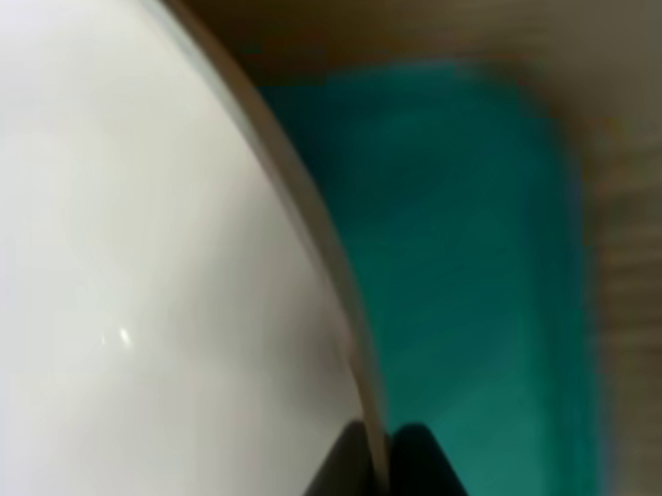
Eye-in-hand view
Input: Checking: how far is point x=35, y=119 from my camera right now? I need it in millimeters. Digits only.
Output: 106
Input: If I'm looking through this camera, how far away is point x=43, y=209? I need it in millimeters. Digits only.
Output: 111
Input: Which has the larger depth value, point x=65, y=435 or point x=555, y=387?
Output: point x=555, y=387
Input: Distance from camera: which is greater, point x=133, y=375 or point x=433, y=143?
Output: point x=433, y=143
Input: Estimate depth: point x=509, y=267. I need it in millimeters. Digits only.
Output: 217
